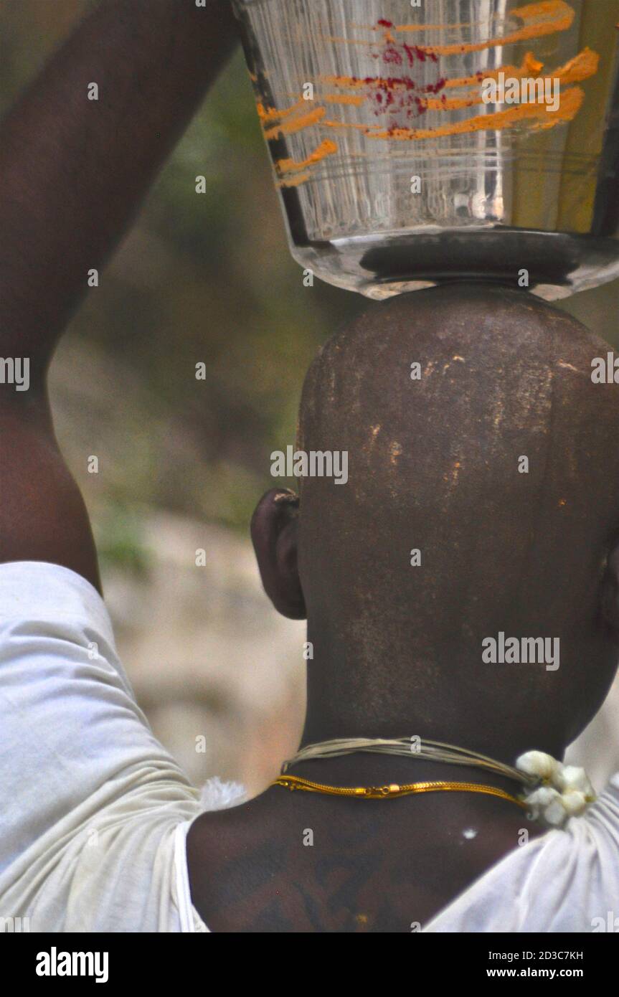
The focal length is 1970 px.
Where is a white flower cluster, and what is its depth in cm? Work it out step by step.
Pixel: (555, 787)
Edge pixels: (524, 754), (579, 815)
Span in pixels = √((579 − 524)² + (815 − 754)²) = 82 px
True span ≈ 4.0 cm
Depth = focal length × true span / span in pixels = 1970 × 4.0 / 82 = 96.1 cm
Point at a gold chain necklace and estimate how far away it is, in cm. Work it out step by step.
Pixel: (393, 789)
Edge pixels: (271, 785), (526, 805)
Span in pixels = √((526 − 271)² + (805 − 785)²) = 256 px
True span ≈ 12.5 cm
Depth = focal length × true span / span in pixels = 1970 × 12.5 / 256 = 96.2 cm
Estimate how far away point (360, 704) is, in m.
0.992
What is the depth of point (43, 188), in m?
1.074
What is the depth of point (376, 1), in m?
0.945
